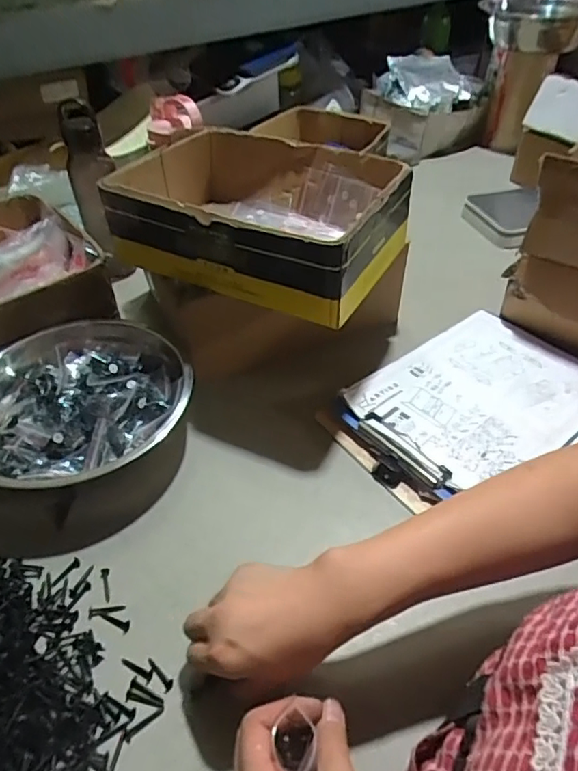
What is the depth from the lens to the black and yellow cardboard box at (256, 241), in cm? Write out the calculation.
Edges: (99, 189), (407, 251)
Real size across the view ≈ 37.4 cm
Size in pixels = √((407 - 99)² + (251 - 189)²) = 314 px
Focal length ≈ 530 px
Distance = focal length · real size / size in pixels = 530 · 37.4 / 314 = 63.1 cm
